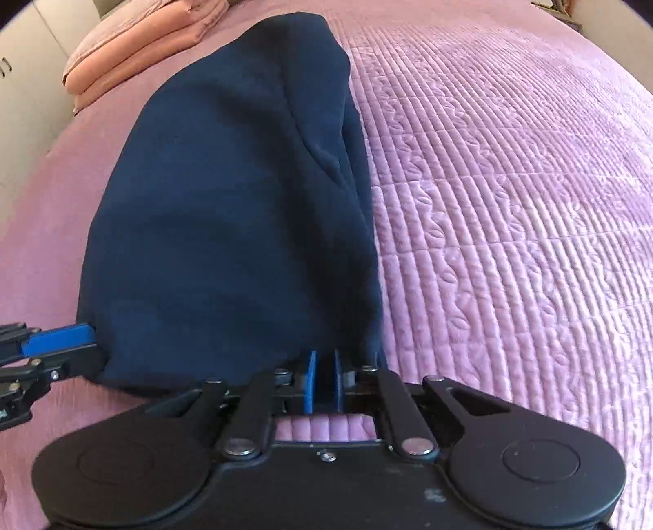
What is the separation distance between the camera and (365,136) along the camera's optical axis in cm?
27.3

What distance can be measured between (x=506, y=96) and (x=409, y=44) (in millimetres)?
209

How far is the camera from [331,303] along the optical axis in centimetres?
15.5

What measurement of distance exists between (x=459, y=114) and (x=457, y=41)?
26.8 centimetres

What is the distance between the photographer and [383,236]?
218 millimetres

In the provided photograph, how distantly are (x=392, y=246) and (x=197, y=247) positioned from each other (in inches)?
5.17

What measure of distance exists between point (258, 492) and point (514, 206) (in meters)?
0.257

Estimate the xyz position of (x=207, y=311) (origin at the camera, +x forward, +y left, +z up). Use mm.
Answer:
(158, 67, -14)

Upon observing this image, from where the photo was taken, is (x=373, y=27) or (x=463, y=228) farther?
(x=373, y=27)

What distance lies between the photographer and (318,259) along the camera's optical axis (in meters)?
0.160

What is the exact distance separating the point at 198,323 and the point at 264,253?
2.12 inches

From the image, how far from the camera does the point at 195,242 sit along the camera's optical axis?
0.172 m

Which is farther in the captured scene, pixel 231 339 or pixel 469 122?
pixel 469 122

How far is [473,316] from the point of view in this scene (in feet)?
0.605

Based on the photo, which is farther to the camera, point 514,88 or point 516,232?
point 514,88

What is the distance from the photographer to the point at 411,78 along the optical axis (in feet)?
1.041

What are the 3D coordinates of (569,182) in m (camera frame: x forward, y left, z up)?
(0.211, -0.228, 0.099)

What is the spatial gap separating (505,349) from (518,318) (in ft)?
0.080

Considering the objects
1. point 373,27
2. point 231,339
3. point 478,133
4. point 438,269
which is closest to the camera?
point 231,339

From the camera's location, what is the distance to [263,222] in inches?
6.59

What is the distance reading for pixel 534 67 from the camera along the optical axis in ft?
1.009

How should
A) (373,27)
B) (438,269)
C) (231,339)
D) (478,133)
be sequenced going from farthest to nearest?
1. (373,27)
2. (478,133)
3. (438,269)
4. (231,339)

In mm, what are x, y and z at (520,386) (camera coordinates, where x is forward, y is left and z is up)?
(159, -121, -64)
